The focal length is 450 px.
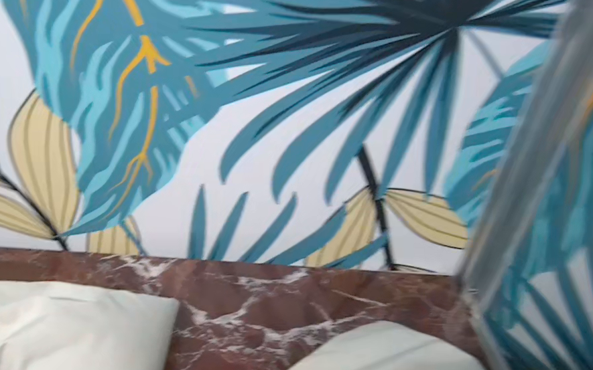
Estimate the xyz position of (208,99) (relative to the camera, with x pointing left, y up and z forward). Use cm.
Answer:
(10.0, 8.7, 50.7)

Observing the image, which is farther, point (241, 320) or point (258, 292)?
point (258, 292)

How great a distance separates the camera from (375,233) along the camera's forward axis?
2.008 feet

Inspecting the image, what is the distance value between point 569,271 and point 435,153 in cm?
16.9

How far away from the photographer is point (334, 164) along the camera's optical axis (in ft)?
1.844

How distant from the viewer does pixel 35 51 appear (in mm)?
455

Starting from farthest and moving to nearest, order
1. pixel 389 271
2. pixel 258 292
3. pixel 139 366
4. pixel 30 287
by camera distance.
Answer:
pixel 389 271 → pixel 258 292 → pixel 30 287 → pixel 139 366

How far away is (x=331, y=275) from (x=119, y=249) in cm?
28.3

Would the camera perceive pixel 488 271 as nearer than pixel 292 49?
No

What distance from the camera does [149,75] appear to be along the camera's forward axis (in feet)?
1.592

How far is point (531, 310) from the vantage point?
0.561 m

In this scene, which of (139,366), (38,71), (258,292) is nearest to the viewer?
(139,366)

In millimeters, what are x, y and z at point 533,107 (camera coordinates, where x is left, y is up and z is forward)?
(-231, 67, 547)

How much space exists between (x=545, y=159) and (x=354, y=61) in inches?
8.69

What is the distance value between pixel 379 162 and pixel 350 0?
0.551 ft

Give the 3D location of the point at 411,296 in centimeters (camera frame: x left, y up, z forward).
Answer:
(-13.3, -12.8, 58.0)

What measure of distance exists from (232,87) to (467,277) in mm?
373

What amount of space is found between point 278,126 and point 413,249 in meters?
0.241

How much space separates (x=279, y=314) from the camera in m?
0.520

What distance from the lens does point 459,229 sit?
0.622 meters

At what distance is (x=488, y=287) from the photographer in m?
0.624

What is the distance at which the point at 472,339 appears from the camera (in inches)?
20.99

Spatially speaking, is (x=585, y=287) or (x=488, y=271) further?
(x=488, y=271)
